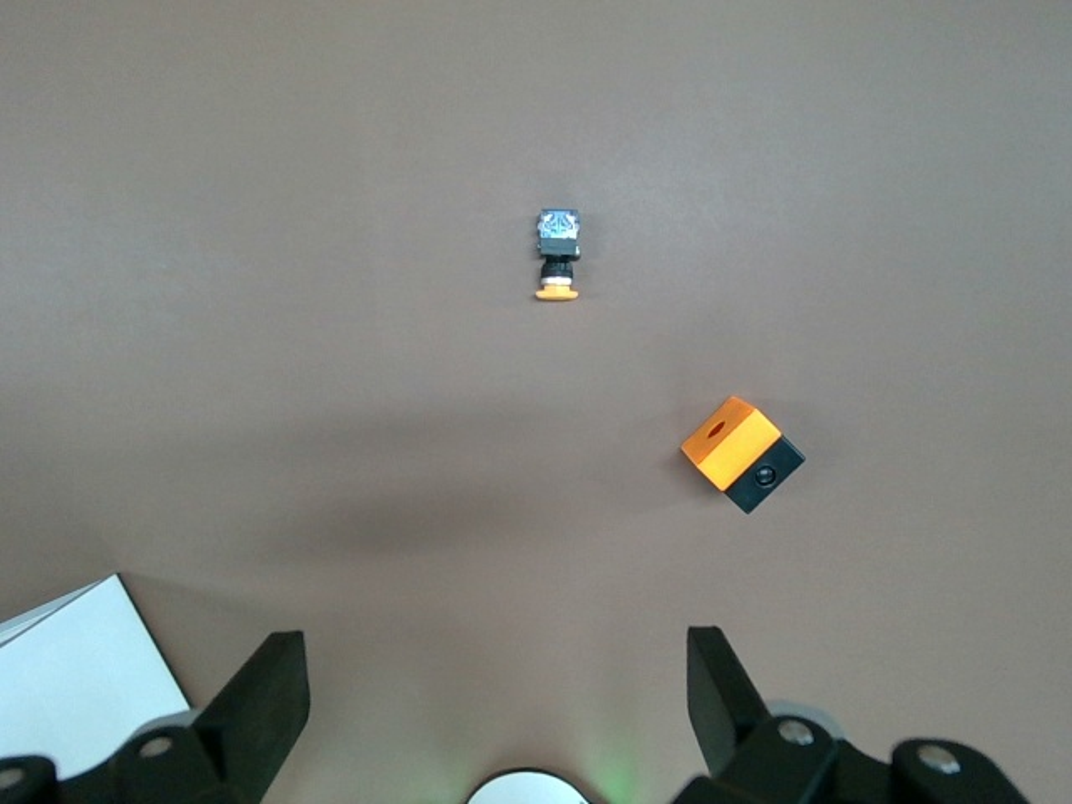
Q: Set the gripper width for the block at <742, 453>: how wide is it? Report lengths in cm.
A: 9.0 cm.
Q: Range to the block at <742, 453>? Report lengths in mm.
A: 555 mm.
